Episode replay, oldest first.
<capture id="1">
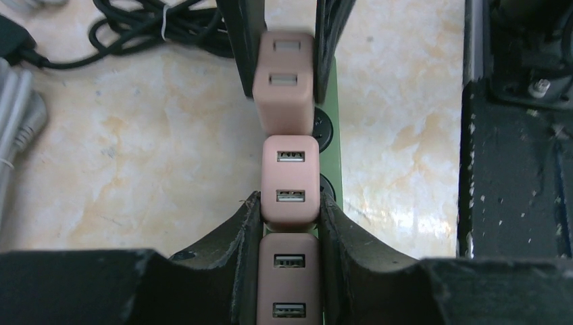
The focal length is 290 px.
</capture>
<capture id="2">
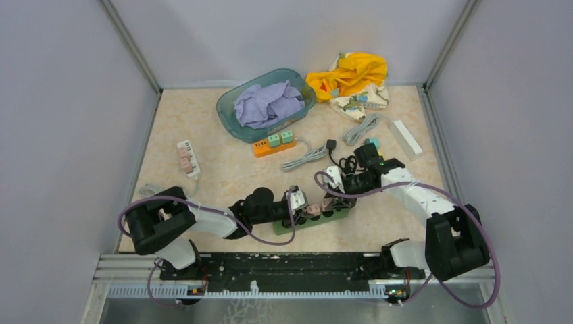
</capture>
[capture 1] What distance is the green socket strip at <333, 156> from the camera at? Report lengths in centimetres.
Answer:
18.8
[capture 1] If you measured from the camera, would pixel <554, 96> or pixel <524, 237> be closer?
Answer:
pixel <524, 237>
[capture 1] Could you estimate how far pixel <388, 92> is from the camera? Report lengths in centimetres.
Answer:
24.8
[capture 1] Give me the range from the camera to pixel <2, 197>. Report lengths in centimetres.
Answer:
19.1
